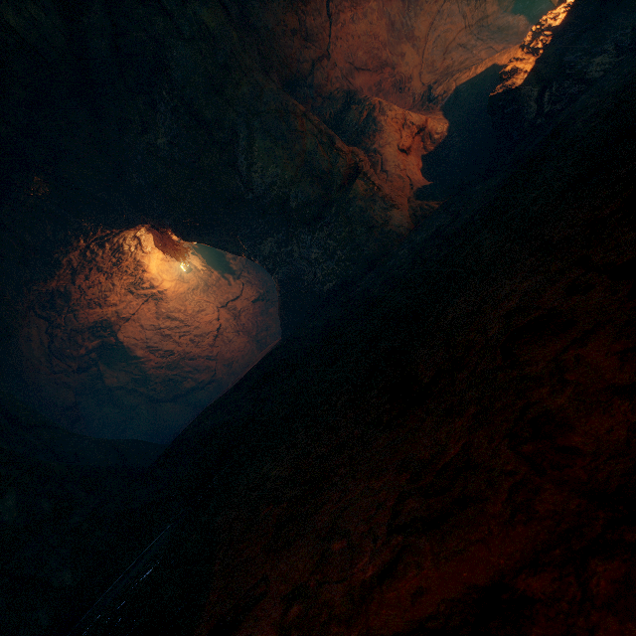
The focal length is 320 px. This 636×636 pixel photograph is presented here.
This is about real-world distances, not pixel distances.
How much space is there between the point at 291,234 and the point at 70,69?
3.93 meters

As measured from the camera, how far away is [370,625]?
53 cm

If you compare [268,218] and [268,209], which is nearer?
[268,209]

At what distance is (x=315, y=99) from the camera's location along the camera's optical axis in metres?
6.45

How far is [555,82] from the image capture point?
4.38 metres

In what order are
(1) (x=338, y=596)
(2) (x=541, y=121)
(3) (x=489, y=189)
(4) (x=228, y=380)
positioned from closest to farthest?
(1) (x=338, y=596) < (3) (x=489, y=189) < (2) (x=541, y=121) < (4) (x=228, y=380)

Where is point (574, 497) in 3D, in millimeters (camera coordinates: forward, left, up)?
(485, -392, -274)

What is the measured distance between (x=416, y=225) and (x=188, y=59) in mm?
4031

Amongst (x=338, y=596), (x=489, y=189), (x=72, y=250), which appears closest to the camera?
(x=338, y=596)

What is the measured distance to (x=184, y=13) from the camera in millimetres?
4195

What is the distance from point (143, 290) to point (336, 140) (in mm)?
8444

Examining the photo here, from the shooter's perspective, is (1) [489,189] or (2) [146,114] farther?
(2) [146,114]

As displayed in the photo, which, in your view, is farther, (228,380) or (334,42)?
(228,380)

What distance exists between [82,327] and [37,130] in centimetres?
582

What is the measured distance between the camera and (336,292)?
18.0 ft

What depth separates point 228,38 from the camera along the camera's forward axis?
4.56 m

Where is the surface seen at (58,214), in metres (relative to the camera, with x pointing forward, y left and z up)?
(6.47, 5.29, 2.11)

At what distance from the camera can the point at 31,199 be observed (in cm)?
574

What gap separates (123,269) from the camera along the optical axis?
30.5ft

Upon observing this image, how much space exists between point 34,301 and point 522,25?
12.9 m

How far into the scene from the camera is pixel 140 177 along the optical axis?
20.2 ft

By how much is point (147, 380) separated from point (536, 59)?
12.4m

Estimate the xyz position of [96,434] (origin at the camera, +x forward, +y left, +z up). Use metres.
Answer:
(9.58, 6.66, -3.52)
